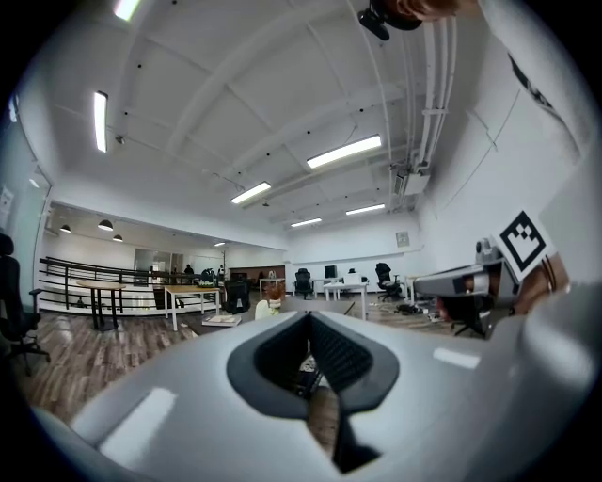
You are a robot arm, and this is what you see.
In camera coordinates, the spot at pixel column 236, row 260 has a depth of 6410 mm.
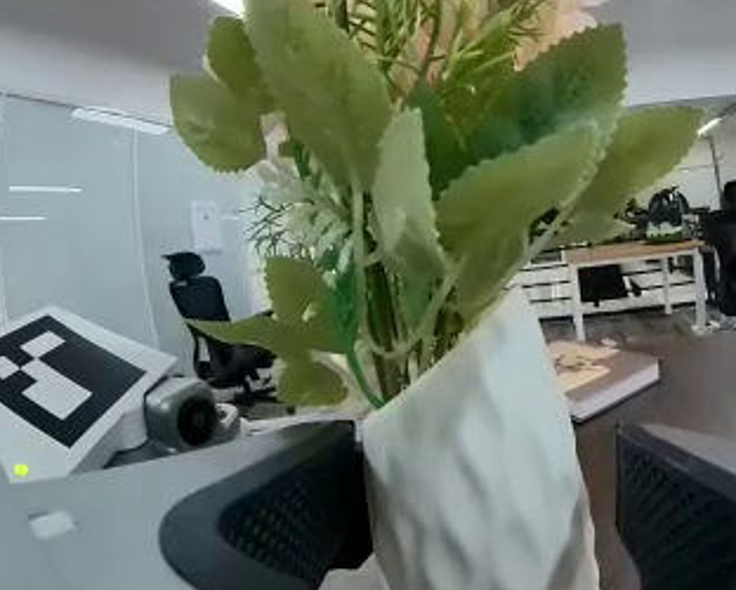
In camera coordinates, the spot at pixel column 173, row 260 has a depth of 2142 mm.
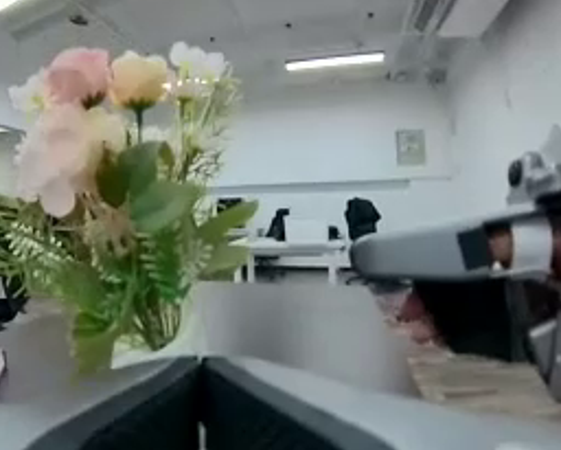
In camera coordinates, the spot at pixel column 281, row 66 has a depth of 4638 mm.
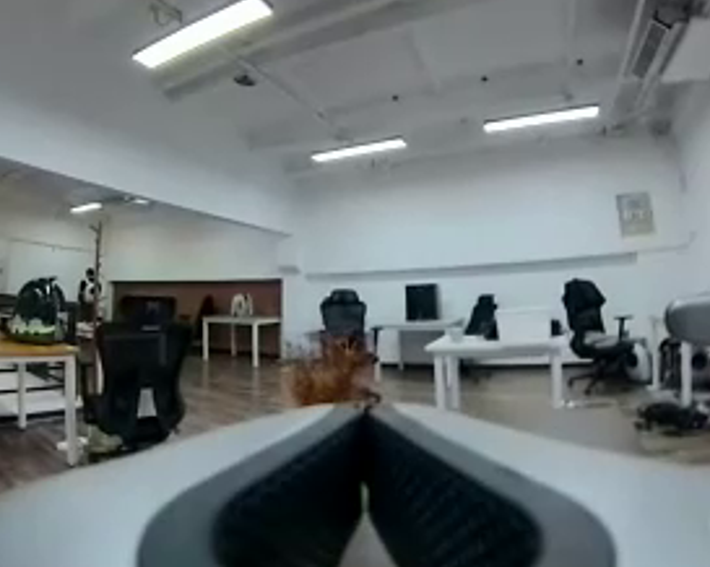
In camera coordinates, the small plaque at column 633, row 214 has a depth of 4238 mm.
